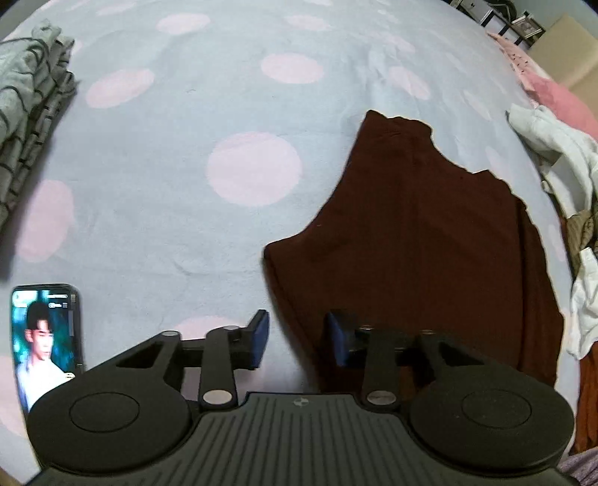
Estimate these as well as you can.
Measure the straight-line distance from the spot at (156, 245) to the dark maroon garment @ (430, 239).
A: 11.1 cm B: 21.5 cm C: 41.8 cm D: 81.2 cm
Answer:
B: 21.5 cm
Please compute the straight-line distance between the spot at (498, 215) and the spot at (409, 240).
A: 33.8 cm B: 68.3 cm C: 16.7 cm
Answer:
C: 16.7 cm
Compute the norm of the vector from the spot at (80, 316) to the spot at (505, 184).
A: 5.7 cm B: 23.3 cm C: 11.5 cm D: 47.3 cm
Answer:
D: 47.3 cm
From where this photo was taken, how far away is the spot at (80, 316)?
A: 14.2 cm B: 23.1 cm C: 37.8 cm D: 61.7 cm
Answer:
A: 14.2 cm
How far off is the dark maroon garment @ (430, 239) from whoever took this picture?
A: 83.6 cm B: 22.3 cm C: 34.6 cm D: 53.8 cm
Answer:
B: 22.3 cm
